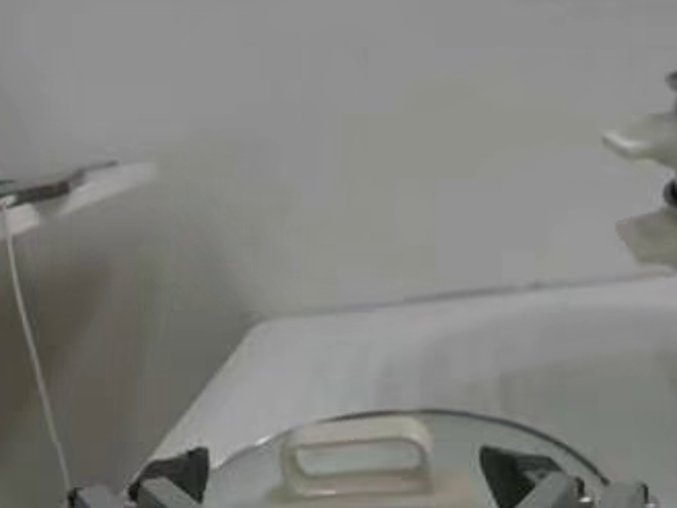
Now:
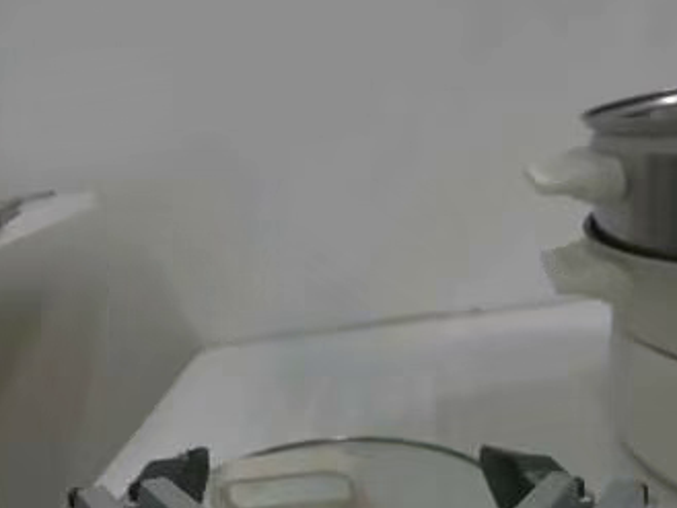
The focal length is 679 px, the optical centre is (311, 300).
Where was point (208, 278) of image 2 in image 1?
[266, 250]
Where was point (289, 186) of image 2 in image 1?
[348, 156]
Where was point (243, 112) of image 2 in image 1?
[304, 81]
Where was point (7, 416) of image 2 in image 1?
[68, 383]
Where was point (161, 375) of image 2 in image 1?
[218, 346]
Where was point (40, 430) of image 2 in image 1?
[99, 398]
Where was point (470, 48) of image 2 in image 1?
[539, 13]
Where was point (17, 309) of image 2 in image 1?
[78, 279]
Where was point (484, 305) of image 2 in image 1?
[547, 280]
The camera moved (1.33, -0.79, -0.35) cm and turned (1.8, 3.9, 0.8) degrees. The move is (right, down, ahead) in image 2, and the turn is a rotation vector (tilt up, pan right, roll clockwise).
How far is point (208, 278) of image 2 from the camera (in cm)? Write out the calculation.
In image 1: (266, 250)
Lens distortion: small
With the camera's turn undone = (266, 250) rotated by (-1.8, -3.9, -0.8) degrees = (219, 272)
Parallax in x = 219 - 208 = 11 px
Pixels from centre = 219 - 311 = -92 px
Depth = (focal length * move right - pixels from centre * move ahead) / parallax = (679 * 1.33 - (-92) * (-0.35)) / 11 = (903.07 - 32.2) / 11 = 870.87 / 11 = 79.2 cm
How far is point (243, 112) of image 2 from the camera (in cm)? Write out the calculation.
In image 1: (304, 81)
Lens distortion: small
With the camera's turn undone = (304, 81) rotated by (-1.8, -3.9, -0.8) degrees = (255, 104)
Parallax in x = 255 - 243 = 12 px
Pixels from centre = 255 - 311 = -56 px
Depth = (focal length * move right - pixels from centre * move ahead) / parallax = (679 * 1.33 - (-56) * (-0.35)) / 12 = (903.07 - 19.6) / 12 = 883.47 / 12 = 73.6 cm
